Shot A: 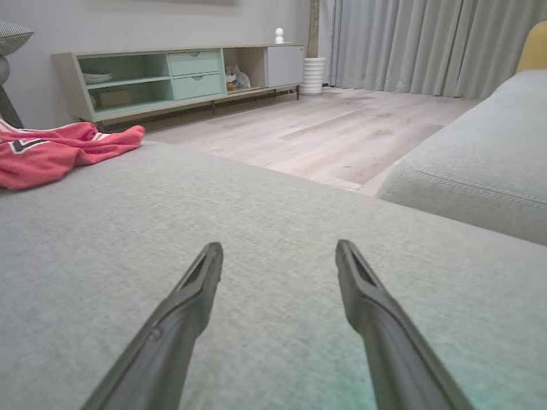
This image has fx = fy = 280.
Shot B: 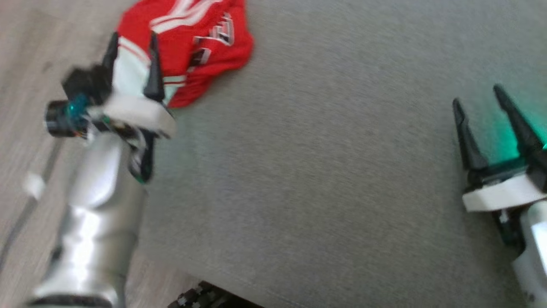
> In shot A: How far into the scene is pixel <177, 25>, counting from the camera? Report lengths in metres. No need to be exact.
2.20
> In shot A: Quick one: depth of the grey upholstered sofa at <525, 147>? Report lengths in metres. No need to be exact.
0.39
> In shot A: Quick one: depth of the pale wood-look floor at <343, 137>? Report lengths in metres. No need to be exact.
1.72
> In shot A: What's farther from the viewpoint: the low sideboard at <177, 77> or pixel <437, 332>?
low sideboard at <177, 77>
